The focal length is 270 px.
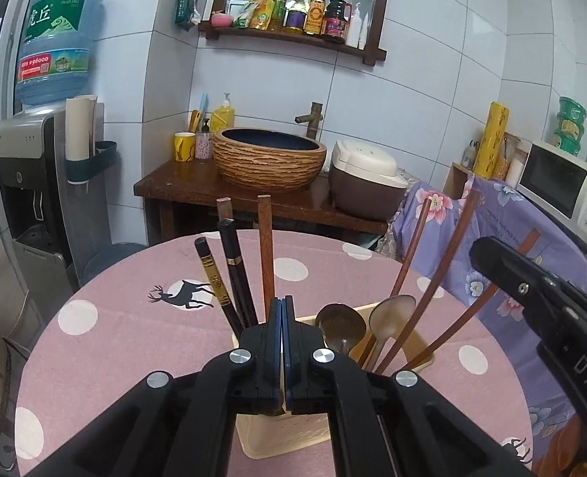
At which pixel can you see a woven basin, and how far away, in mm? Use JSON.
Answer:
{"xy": [270, 157], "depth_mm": 696}

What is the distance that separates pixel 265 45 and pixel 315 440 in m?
1.20

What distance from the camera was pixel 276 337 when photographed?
0.288 feet

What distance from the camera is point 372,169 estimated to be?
661 mm

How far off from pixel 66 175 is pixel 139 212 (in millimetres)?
321

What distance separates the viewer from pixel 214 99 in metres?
0.98

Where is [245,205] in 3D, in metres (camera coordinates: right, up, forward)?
(-0.133, 0.091, 0.730)

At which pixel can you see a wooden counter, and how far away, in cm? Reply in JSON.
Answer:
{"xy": [177, 185], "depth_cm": 72.7}

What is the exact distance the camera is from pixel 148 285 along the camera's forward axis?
0.37 metres

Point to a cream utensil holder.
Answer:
(280,429)

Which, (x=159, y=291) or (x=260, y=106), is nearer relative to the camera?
(x=159, y=291)

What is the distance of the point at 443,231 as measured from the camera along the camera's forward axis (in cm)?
73.4

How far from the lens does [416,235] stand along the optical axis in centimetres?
21.7

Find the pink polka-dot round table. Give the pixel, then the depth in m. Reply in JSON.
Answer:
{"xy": [108, 335], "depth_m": 0.273}

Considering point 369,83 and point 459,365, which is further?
point 369,83

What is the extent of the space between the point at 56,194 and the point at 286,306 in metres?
0.76

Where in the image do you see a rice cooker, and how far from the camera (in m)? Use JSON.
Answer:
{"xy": [366, 175], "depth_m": 0.667}

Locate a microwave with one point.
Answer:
(564,185)

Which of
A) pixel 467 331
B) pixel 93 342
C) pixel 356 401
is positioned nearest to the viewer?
pixel 356 401

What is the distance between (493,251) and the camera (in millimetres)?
101

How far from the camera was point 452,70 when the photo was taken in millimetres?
887

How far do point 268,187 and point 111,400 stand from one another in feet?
2.19

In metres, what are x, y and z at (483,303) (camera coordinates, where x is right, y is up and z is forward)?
(0.131, -0.044, 0.144)
